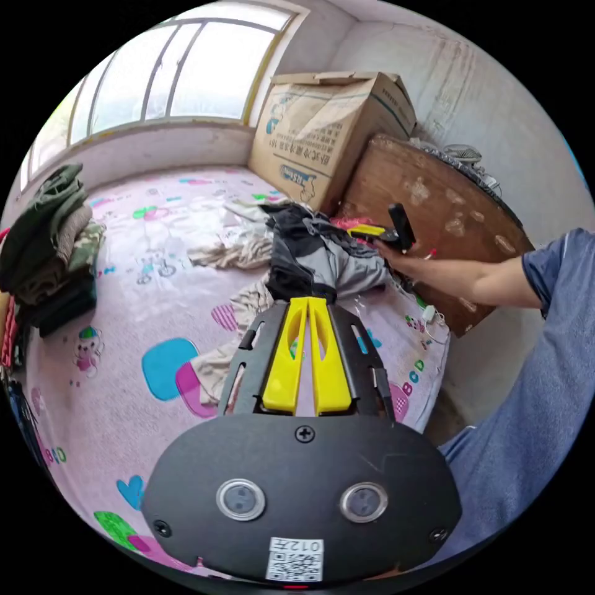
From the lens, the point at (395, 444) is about 1.6 inches away.
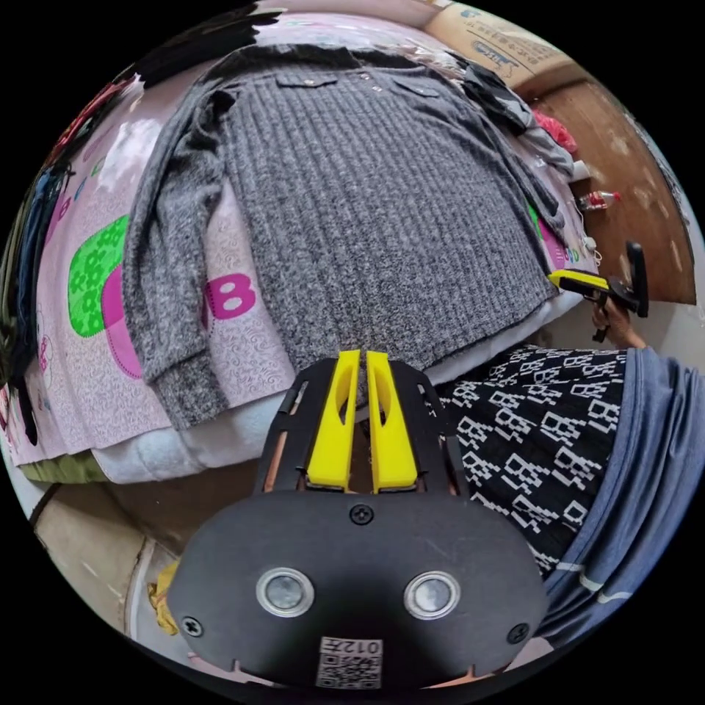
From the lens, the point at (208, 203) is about 5.4 inches away.
